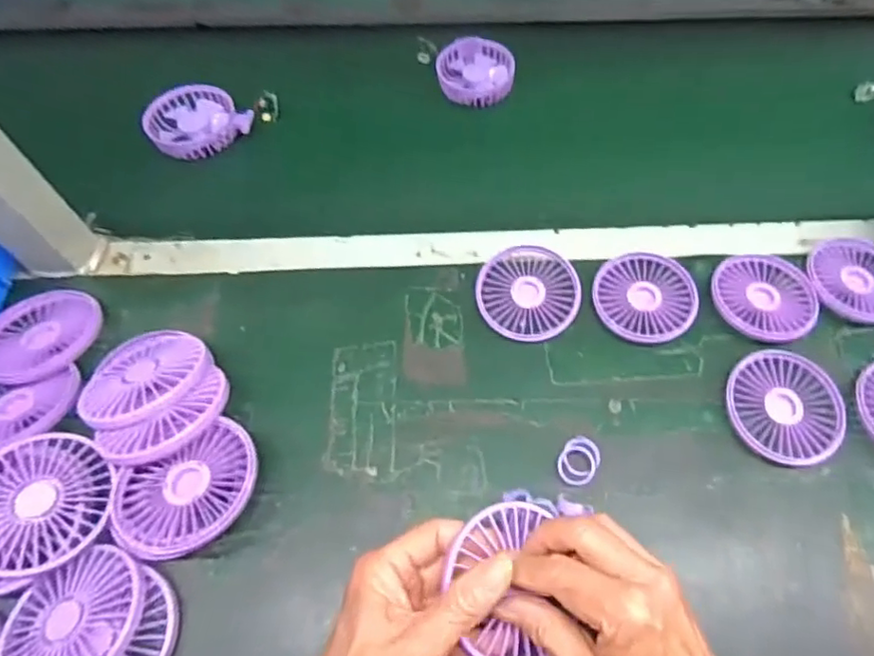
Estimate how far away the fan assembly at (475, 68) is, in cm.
69.5
